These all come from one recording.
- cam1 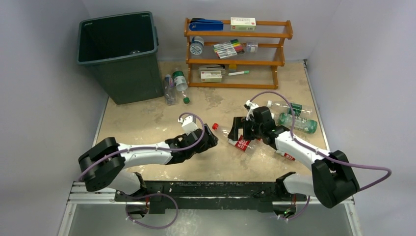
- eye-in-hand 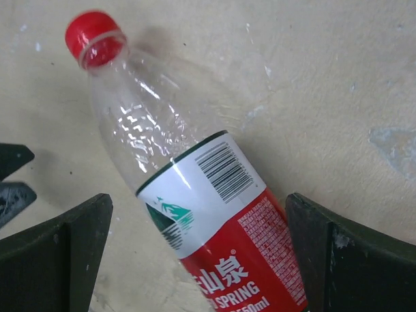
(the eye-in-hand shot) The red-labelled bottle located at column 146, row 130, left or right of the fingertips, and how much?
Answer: Left by 2.6 cm.
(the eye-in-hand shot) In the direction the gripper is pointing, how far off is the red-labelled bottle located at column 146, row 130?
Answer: Around 2.7 cm.
